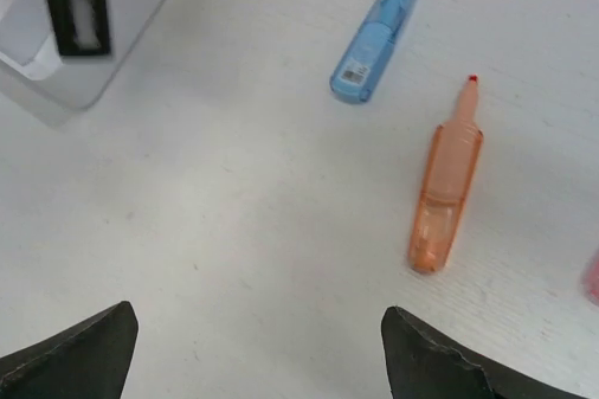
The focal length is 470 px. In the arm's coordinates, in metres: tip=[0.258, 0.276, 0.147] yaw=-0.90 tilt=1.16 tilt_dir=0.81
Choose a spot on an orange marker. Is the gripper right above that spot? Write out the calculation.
Orange marker: pixel (445, 194)
Where the gripper would land: (335, 348)
Gap right in the picture ≈ 0.066 m
Gap up in the picture ≈ 0.080 m
Picture right, in the arm's axes = (cos(yaw), sin(yaw)) = (cos(-0.90), sin(-0.90)) = (0.622, -0.783)
Picture up, in the arm's axes = (-sin(yaw), cos(yaw)) = (0.783, 0.622)
Move = gap right × picture right + gap up × picture up = 0.066 × (0.622, -0.783) + 0.080 × (0.783, 0.622) = (0.104, -0.002) m
Goal = tip + move = (0.258, 0.276) + (0.104, -0.002) = (0.362, 0.274) m
Distance to move = √(0.104² + (-0.002)²) = 0.104 m
Lined up (within 0.02 m)? 0.104 ≥ 0.02, so no
